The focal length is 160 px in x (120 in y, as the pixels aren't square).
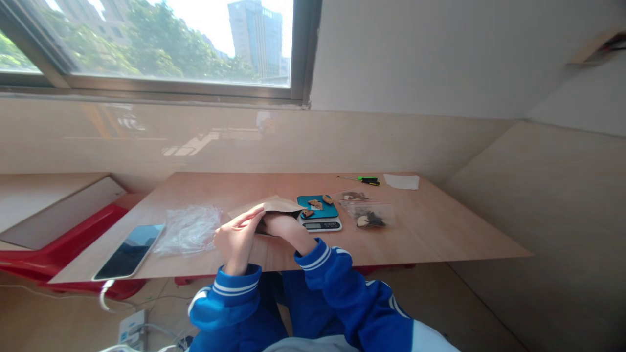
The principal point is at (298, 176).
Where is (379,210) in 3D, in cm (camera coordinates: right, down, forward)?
(28.4, 15.8, 54.9)

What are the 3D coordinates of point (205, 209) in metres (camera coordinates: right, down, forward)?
(-0.314, 0.146, 0.525)

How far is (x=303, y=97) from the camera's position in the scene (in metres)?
0.536

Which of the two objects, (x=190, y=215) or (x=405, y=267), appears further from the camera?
(x=405, y=267)

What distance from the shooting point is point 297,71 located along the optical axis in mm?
479

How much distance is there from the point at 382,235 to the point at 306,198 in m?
0.282

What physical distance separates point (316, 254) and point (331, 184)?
1.561 ft

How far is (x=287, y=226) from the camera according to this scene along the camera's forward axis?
29.8 centimetres

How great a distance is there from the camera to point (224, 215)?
51.5cm

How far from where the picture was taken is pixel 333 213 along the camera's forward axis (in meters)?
0.522

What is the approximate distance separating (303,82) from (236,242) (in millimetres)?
612

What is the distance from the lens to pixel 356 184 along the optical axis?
71.2cm

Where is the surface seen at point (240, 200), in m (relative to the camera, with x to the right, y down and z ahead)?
(-0.217, 0.117, 0.581)

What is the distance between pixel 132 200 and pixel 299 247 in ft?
3.275

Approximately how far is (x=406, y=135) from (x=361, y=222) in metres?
0.628

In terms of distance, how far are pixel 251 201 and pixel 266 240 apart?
199 mm

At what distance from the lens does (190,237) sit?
0.430m

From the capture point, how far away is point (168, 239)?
1.349 ft

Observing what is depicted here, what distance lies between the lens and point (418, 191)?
68.6 cm
